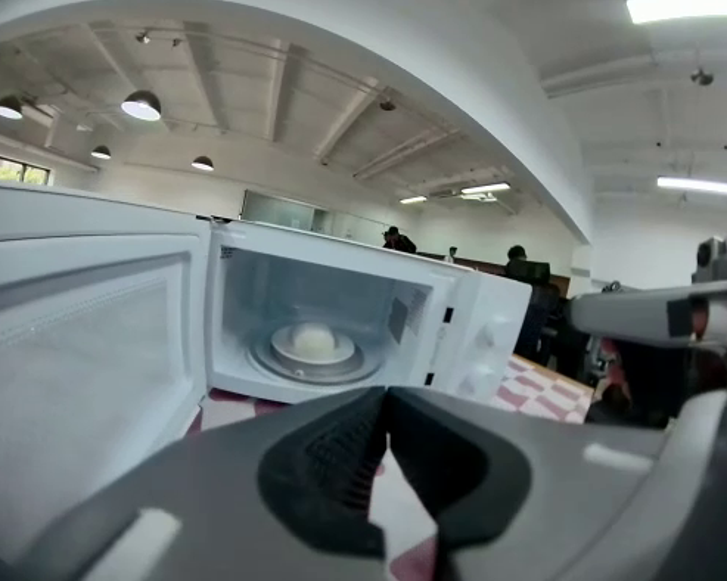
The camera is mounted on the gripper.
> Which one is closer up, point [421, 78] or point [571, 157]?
I'd say point [421, 78].
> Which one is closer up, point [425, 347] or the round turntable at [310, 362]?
I'd say point [425, 347].
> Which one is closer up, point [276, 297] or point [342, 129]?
I'd say point [276, 297].
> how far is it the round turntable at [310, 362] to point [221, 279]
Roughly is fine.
approx 181 mm
